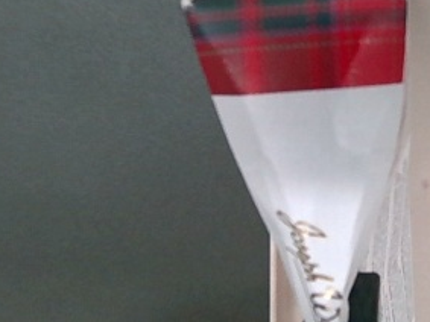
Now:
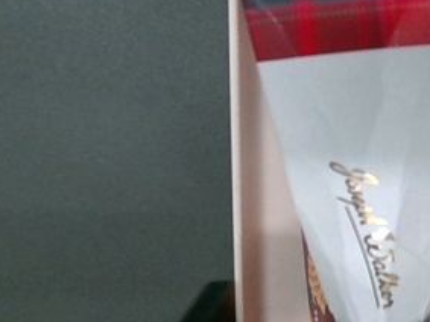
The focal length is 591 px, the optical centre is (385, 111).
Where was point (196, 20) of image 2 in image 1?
hidden
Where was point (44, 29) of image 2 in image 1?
[111, 37]
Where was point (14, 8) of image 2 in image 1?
[86, 19]
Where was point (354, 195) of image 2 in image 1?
moved
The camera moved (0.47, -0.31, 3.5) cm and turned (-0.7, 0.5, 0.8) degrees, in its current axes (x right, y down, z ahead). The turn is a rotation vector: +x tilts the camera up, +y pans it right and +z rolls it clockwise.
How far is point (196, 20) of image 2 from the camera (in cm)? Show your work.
Match in image 1: hidden, so can't triangulate
Estimated depth ≈ 21.8 cm
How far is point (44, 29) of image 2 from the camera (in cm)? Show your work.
Match in image 1: (111, 37)
Lens distortion: small
With the camera's turn undone = (111, 37) rotated by (0.7, -0.5, -0.8) degrees = (103, 33)
Shift in x = 103 − 44 = 59 px
Pixels from centre = 103 − 385 = -282 px
Depth = (focal length × move right − pixels from centre × move ahead) ÷ shift = (591 × 0.47 − (-282) × 3.5) ÷ 59 = (277.77 − (-987)) ÷ 59 = 1264.77 ÷ 59 = 21.4 cm
